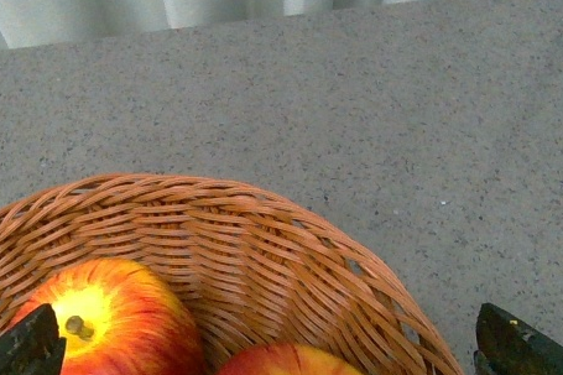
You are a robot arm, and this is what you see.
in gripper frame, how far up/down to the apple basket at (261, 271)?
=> down by 0.062 metres
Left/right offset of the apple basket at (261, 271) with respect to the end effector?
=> right by 0.012 metres
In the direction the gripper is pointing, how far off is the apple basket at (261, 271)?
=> 0.095 metres
